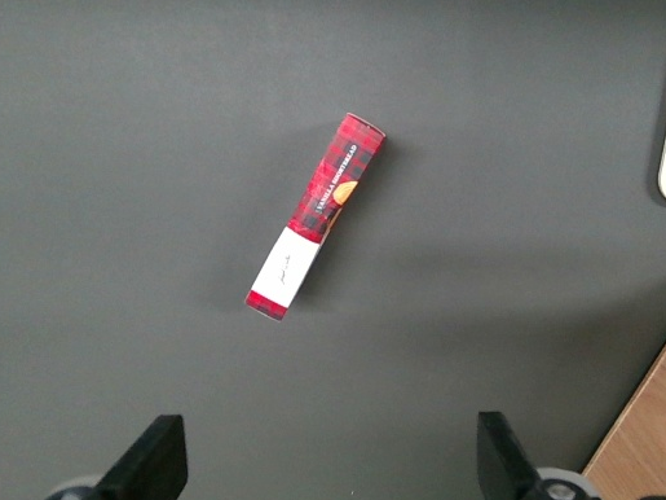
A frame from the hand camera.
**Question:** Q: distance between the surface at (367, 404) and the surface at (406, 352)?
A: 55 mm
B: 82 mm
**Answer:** B: 82 mm

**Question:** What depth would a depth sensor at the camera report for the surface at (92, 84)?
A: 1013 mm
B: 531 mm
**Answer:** B: 531 mm

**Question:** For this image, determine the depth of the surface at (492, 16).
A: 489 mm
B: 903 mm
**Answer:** A: 489 mm

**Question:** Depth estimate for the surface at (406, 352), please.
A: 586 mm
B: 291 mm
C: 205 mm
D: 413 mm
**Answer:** A: 586 mm

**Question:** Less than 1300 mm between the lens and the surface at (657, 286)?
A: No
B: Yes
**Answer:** B: Yes

